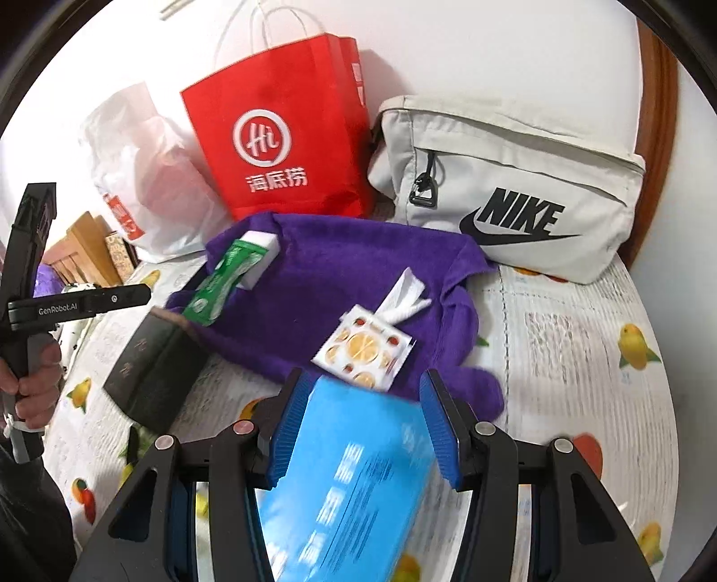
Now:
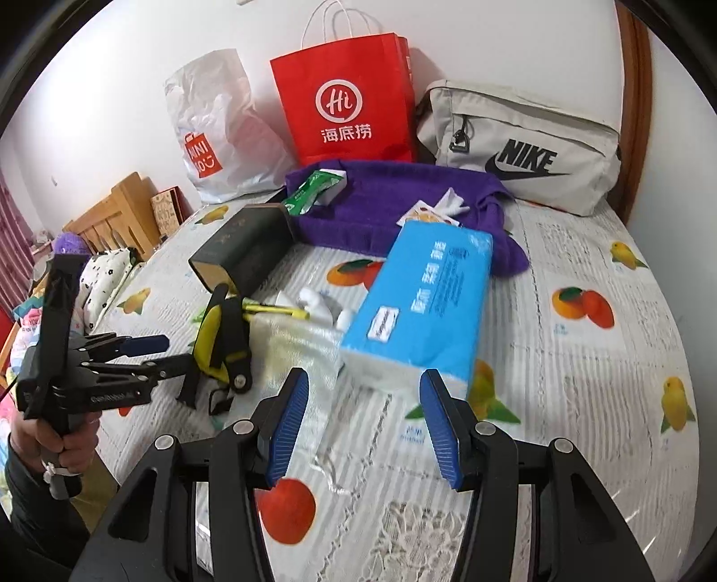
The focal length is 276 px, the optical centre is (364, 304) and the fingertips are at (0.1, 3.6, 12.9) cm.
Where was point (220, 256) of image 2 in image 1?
[122, 395]
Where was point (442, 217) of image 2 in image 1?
[384, 334]
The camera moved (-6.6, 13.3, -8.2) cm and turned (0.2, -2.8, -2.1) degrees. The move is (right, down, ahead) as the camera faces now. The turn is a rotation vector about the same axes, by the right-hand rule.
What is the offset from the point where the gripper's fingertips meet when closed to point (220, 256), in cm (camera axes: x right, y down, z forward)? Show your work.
In image 1: (122, 395)
Lens distortion: too large to triangulate
Depth ~ 26.4 cm
Right of the camera ~ -15.5 cm
Down from the camera ~ -5.2 cm
From the fingertips = (right, down, depth) - fingertips = (-15.5, -5.2, 26.4) - (0.1, 3.6, 12.9) = (-15.6, -8.8, 13.5) cm
Would the fingertips close on that exact spot? no
